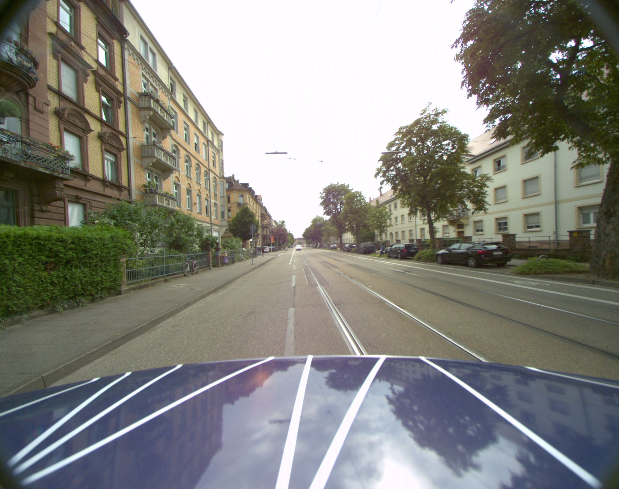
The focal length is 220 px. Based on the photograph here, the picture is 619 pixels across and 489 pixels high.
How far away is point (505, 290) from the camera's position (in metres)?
6.62

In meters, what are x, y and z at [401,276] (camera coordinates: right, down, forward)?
(4.15, 1.35, 9.99)

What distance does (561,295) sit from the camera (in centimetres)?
590

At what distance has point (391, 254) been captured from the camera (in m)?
21.7

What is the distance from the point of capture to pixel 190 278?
37.6ft

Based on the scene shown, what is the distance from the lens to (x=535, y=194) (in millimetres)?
18208

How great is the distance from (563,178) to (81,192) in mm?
32116

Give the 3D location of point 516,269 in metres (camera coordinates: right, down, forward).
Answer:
(8.91, 1.00, 9.39)

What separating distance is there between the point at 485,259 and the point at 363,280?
7.02 meters

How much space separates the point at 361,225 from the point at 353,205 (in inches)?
164

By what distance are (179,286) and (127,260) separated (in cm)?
217

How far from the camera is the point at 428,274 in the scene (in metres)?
10.0

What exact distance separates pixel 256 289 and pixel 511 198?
24.7 meters

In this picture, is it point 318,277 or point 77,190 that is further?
point 77,190

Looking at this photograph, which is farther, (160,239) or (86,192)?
(86,192)

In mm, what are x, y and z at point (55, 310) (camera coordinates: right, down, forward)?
(-6129, 1515, 5210)

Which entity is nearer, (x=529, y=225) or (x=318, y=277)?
(x=318, y=277)

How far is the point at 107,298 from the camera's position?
660 cm

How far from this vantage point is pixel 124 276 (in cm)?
736

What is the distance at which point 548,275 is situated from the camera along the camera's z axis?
8408 millimetres

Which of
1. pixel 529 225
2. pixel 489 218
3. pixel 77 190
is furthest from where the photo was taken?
pixel 489 218

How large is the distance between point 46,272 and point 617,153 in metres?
15.2

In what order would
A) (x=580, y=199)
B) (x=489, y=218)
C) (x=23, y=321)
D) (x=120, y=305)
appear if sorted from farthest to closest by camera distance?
(x=489, y=218) > (x=580, y=199) > (x=120, y=305) > (x=23, y=321)
